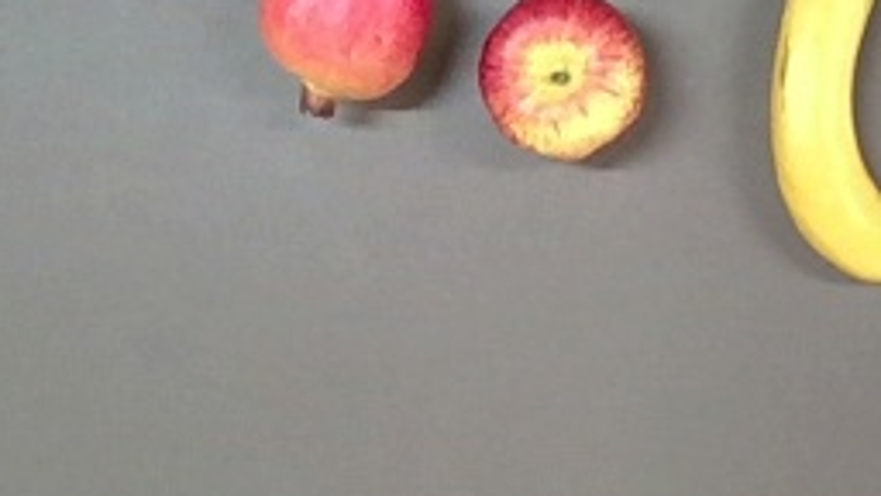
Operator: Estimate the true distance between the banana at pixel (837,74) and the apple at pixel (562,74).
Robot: about 121mm
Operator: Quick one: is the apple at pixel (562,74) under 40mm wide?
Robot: nope
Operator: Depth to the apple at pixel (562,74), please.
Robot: about 570mm
